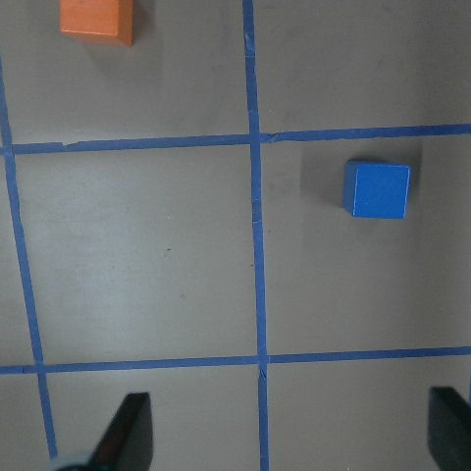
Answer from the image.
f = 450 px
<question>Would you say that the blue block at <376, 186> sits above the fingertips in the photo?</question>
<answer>Yes</answer>
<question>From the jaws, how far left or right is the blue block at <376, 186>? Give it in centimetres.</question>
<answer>Right: 9.9 cm</answer>
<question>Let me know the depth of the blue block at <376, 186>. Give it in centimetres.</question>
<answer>41.4 cm</answer>
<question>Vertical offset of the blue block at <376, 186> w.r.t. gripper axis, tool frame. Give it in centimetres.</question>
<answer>Up: 7.9 cm</answer>
